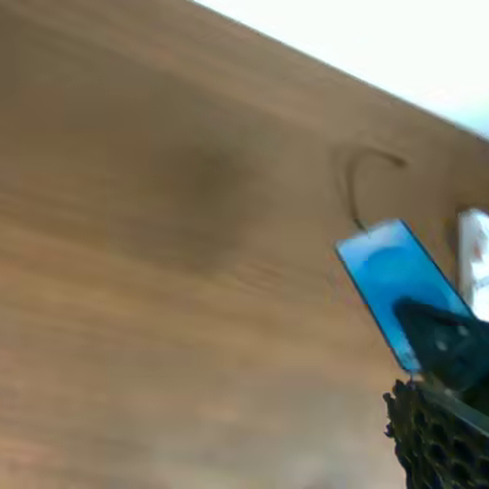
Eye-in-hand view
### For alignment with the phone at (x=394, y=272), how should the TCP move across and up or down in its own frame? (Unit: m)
Go 0.187 m right and 0.132 m down.

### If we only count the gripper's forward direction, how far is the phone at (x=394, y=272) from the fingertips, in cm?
29.0 cm in the pointing direction.

